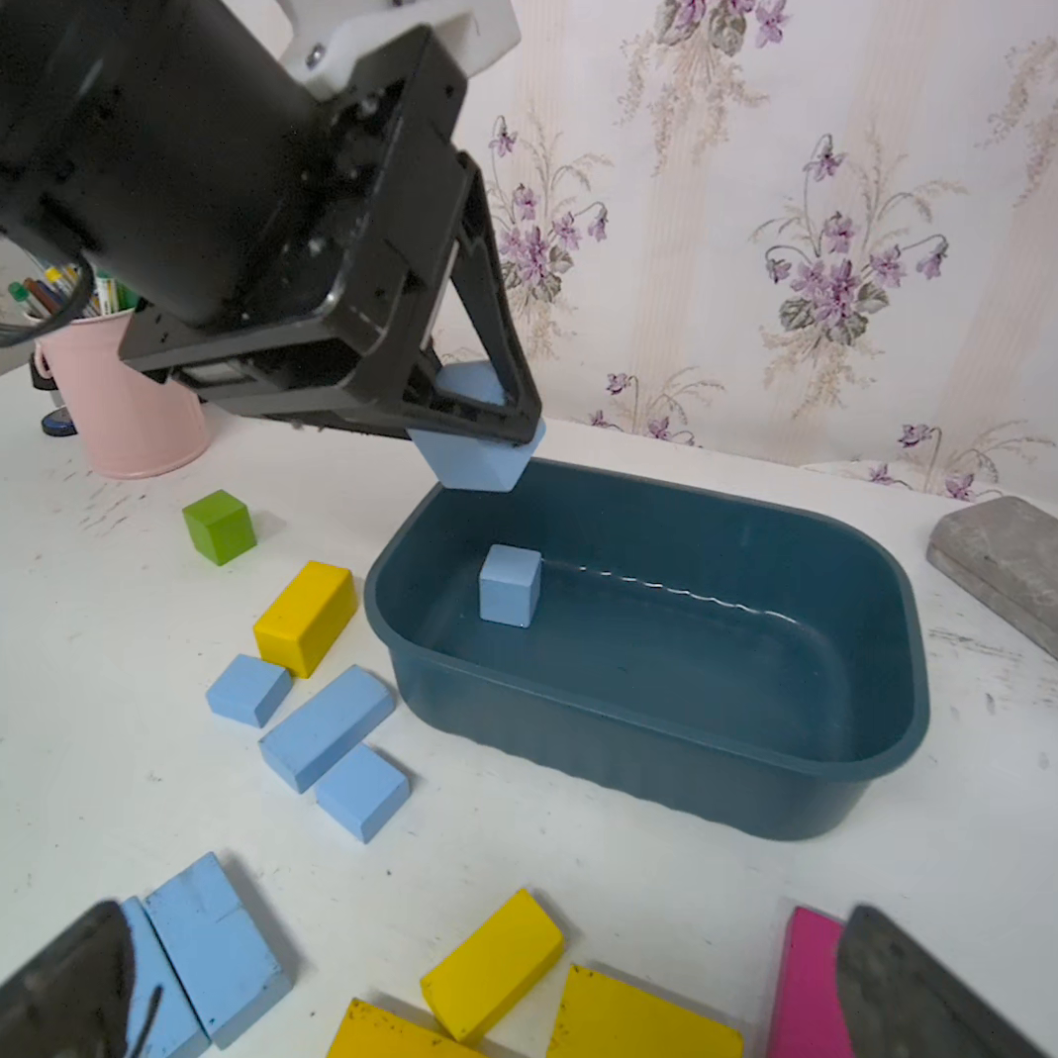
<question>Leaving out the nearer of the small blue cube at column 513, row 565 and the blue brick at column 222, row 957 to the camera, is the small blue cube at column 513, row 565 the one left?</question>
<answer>yes</answer>
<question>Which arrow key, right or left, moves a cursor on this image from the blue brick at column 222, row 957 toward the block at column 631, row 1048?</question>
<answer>right</answer>
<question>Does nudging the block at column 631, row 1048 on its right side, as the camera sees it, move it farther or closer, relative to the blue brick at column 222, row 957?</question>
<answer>closer</answer>
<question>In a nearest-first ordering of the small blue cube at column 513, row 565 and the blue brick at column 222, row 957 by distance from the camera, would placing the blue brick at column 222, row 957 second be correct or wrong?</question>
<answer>wrong</answer>
